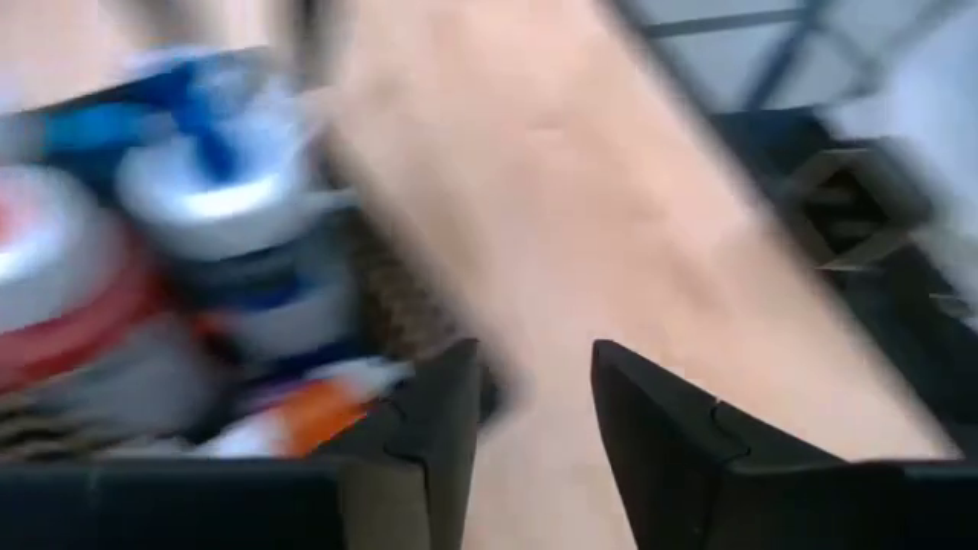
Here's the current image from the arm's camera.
[INFO] gripper lateral delta to the small bottle near (286,430) (meters; use signs: + is right): -0.067
[INFO] the small bottle near (286,430) ahead of fingertips along the tool axis (meters): 0.017
[INFO] gripper line to the small bottle near (286,430), vertical (wrist cam) (meters; positive means up): -0.031
